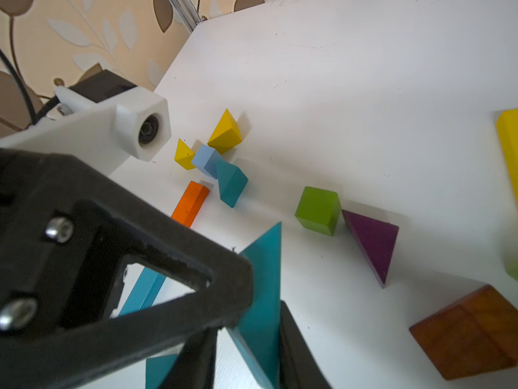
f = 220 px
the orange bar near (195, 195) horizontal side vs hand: left
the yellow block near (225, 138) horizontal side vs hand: left
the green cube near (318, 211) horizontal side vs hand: right
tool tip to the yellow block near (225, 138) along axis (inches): 9.6
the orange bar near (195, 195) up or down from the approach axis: down
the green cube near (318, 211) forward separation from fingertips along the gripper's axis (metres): 0.100
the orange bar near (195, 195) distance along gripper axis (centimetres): 20.0
